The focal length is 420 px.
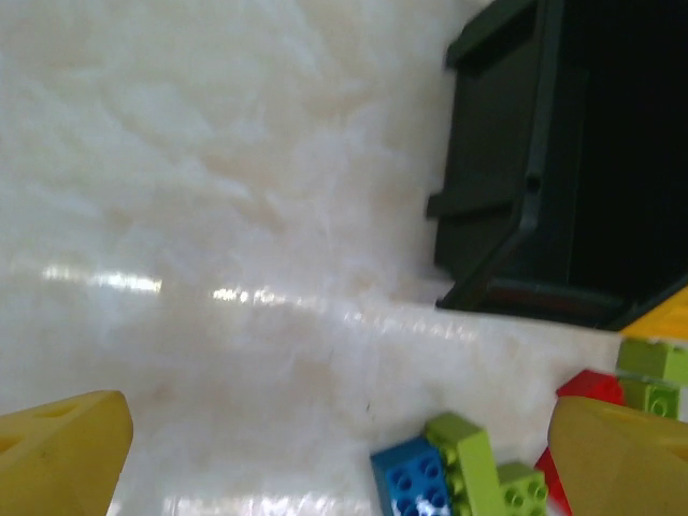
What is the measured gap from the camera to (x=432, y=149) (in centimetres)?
24.6

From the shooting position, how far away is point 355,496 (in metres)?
0.22

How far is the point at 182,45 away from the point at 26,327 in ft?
0.48

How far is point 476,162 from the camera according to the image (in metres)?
0.21

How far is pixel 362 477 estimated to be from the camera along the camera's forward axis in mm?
226

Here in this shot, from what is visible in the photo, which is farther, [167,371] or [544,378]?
[544,378]

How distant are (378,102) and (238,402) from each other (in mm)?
175

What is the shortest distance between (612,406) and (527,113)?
129 mm

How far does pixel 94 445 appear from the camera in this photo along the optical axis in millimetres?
81

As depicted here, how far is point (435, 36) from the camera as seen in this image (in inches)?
9.78

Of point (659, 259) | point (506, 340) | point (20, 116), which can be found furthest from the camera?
point (506, 340)

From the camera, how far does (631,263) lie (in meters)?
0.23

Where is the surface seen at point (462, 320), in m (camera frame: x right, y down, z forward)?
(0.074, 0.035, 0.249)

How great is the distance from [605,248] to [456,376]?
0.386ft

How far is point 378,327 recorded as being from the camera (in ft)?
0.76

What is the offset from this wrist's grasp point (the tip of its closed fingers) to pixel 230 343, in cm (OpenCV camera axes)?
(-5.3, 0.6, 11.2)

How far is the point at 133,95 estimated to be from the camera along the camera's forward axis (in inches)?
7.66

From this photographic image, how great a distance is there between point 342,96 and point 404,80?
41 millimetres

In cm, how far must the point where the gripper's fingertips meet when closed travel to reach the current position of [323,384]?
13.0

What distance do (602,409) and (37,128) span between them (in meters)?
0.23

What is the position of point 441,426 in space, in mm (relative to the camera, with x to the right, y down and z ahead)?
(57, 90, 230)

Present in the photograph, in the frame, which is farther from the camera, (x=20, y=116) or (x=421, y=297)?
(x=421, y=297)

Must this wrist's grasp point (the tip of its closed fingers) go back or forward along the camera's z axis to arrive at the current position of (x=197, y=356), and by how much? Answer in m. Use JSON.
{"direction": "forward", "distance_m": 0.107}

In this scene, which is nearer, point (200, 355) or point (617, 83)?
point (200, 355)

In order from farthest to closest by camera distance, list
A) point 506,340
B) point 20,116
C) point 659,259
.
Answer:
point 506,340, point 659,259, point 20,116

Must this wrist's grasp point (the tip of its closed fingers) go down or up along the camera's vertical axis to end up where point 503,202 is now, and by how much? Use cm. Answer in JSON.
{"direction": "up", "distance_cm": 5.9}

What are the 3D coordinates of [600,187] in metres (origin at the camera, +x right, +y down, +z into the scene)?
(0.164, -0.046, 0.261)
